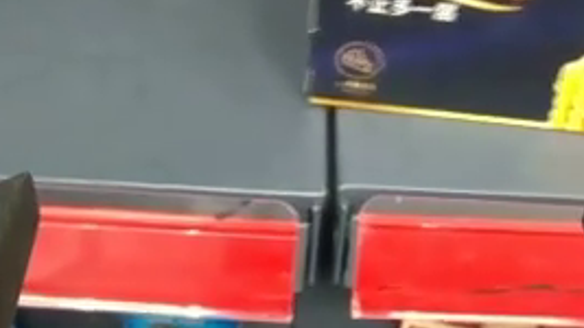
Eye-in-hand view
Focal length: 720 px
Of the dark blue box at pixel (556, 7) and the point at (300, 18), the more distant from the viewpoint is the point at (300, 18).
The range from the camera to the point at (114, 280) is 246 mm.
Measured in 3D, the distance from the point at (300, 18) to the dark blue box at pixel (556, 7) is 109 mm.
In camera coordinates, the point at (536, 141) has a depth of 258 mm.
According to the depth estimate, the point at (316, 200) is 241 mm from the camera.
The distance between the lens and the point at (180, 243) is 240 mm.
